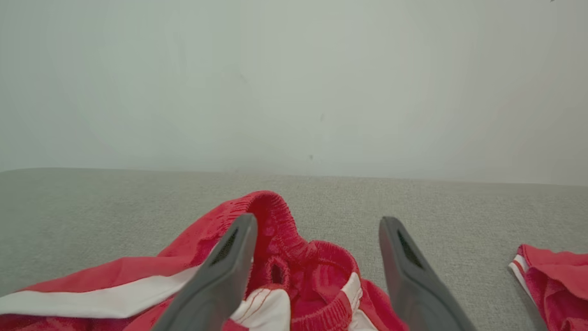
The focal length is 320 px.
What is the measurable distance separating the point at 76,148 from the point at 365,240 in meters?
0.798

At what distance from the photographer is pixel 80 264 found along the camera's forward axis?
11.22 inches

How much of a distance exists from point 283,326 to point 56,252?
257mm

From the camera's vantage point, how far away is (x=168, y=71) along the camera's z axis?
648mm

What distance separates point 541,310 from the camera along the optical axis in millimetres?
193

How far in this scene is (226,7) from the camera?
566 mm

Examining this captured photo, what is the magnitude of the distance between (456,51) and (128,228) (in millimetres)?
549

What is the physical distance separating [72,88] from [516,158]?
3.101 ft

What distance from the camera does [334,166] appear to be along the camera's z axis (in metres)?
0.680

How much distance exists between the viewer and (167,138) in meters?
0.730

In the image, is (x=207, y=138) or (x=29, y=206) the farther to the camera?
(x=207, y=138)

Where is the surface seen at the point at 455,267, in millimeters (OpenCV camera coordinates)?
(133, 85, 244)

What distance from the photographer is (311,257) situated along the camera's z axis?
21.8cm

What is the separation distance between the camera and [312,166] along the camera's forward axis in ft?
2.266

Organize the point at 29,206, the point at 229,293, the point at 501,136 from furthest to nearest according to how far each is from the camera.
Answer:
the point at 501,136, the point at 29,206, the point at 229,293

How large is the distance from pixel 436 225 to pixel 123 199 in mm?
356

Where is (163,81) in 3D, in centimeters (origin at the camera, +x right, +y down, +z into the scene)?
(-26.3, -16.9, 66.0)

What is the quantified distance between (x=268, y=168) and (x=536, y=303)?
565 mm

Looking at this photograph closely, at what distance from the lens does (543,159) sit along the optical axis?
57.4 centimetres

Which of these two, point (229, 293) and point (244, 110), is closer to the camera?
point (229, 293)

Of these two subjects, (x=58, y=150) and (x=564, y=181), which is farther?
(x=58, y=150)

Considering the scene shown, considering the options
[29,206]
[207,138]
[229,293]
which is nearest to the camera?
[229,293]

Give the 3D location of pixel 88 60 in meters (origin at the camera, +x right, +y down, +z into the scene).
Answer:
(-0.419, -0.215, 0.673)
